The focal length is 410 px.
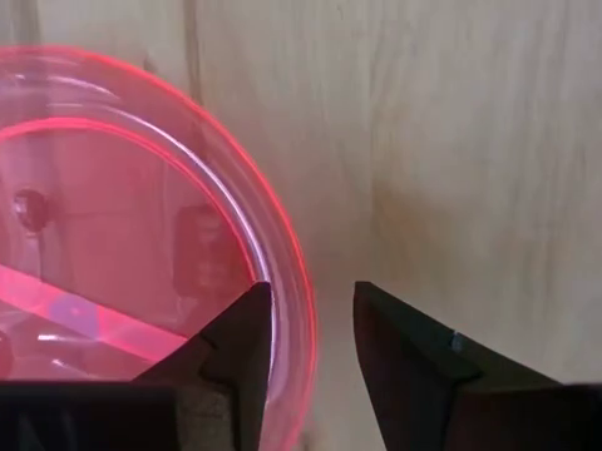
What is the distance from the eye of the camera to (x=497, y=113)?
106 mm

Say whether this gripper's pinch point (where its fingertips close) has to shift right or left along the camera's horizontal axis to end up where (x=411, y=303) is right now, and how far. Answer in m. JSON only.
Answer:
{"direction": "right", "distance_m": 0.029}

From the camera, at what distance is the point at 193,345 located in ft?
0.22

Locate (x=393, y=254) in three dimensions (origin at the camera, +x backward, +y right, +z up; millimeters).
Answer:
(-115, 25, -8)

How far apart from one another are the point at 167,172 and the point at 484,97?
0.09 m

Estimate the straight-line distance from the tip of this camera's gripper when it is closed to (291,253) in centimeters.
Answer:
1.4

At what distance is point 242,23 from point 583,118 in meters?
0.09

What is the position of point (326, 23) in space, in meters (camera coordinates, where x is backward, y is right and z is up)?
(-0.107, 0.006, 0.053)

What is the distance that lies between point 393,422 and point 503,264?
56 millimetres

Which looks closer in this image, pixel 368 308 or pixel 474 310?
pixel 368 308

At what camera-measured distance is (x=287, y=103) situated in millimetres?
111

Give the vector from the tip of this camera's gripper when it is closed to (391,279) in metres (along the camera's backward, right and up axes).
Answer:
(-0.006, 0.023, 0.004)

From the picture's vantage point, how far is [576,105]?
104mm

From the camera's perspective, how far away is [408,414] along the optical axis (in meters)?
0.07

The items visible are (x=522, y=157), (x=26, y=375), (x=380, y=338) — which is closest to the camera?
(x=380, y=338)

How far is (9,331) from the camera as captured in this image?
12.7 centimetres

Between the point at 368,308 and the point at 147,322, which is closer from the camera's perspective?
the point at 368,308

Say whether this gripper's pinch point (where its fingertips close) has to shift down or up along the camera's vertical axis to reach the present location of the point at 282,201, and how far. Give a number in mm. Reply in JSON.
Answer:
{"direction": "up", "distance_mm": 26}

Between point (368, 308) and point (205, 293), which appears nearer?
point (368, 308)

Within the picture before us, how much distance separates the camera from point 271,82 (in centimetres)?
11.0

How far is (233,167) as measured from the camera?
11.4cm

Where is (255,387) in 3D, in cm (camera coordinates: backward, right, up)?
(-7.4, -0.9, -3.0)

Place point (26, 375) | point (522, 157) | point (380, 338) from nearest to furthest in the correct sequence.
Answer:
point (380, 338) < point (522, 157) < point (26, 375)

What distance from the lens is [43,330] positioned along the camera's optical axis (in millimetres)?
126

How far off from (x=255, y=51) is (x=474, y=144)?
0.207ft

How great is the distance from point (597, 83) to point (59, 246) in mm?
155

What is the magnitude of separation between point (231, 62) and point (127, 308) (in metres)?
0.08
